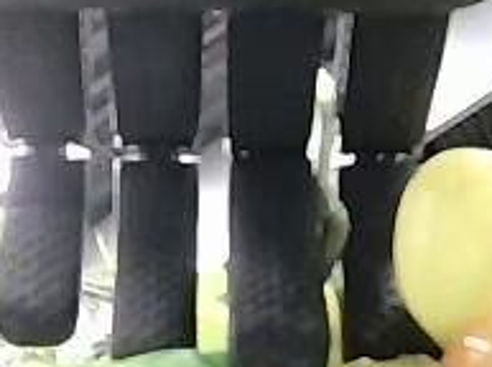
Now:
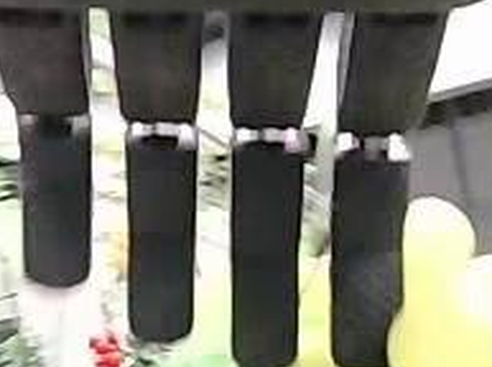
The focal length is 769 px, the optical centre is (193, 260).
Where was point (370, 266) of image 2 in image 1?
moved
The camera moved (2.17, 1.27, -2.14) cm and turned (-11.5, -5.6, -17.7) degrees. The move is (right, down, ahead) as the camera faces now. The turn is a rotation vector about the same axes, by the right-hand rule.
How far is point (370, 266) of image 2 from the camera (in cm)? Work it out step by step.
In image 1: it moved, so can't triangulate
Estimated depth ≈ 14.2 cm
